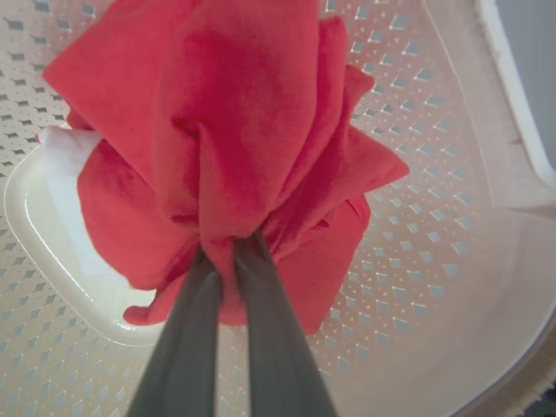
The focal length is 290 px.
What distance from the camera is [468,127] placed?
0.149m

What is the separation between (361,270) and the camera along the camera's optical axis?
21.8cm

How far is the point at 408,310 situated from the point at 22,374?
230mm

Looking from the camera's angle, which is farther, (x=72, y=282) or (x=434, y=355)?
(x=72, y=282)

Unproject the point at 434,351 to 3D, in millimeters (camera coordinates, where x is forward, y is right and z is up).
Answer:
(155, 78, -72)

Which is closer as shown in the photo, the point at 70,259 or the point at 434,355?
the point at 434,355

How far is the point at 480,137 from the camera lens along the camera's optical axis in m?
0.146

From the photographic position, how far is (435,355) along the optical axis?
153mm

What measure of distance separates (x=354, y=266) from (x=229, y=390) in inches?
4.75

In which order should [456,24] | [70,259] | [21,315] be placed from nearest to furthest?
[456,24], [21,315], [70,259]

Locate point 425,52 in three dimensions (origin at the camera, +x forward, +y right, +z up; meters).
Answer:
(0.146, 0.072, 0.077)

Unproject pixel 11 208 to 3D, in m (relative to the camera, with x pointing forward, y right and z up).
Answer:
(0.174, -0.186, -0.001)

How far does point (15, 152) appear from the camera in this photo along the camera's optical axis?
0.167m

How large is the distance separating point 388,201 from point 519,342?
4.44 inches

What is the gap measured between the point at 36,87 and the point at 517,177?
0.243 metres

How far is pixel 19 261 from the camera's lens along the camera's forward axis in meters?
0.172

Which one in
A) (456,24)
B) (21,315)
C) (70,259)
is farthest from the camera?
(70,259)

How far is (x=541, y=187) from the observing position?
132 millimetres

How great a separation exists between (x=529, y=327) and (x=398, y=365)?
0.060m

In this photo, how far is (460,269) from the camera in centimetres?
17.2

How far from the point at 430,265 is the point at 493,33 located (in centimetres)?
12.5

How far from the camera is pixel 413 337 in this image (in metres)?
0.166

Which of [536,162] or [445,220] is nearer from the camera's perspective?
[536,162]
